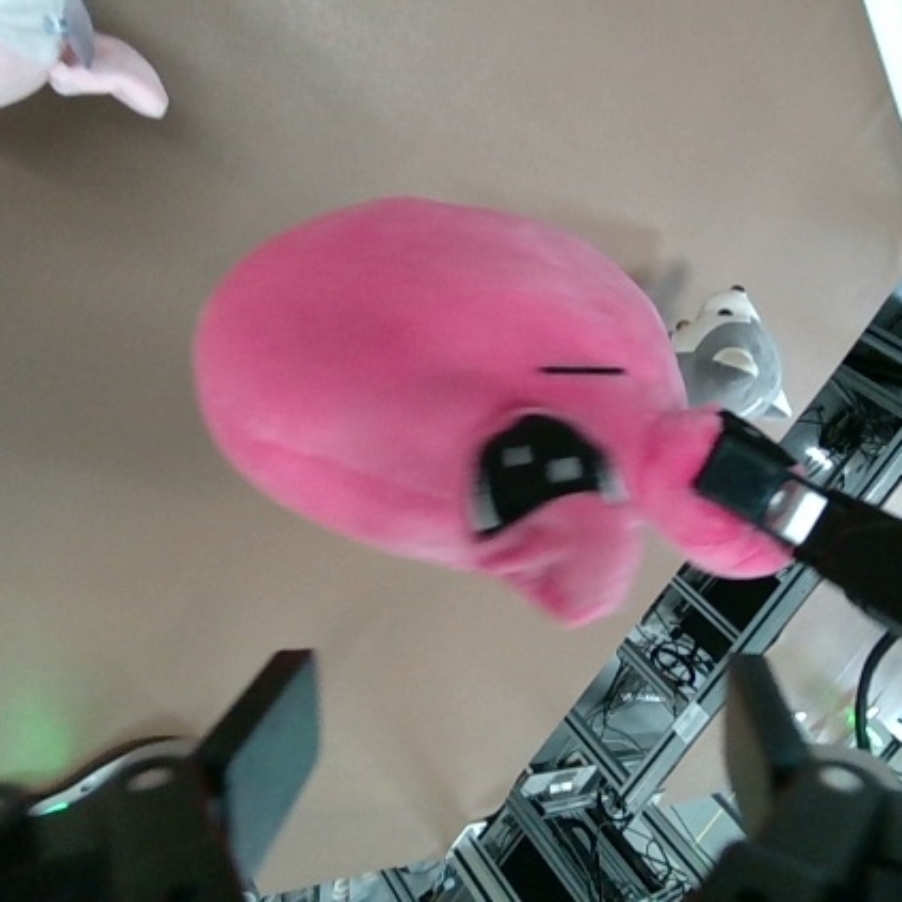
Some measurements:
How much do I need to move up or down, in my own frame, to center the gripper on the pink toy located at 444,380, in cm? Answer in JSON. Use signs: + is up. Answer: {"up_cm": 5.7}
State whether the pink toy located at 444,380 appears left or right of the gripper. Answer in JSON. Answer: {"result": "left"}
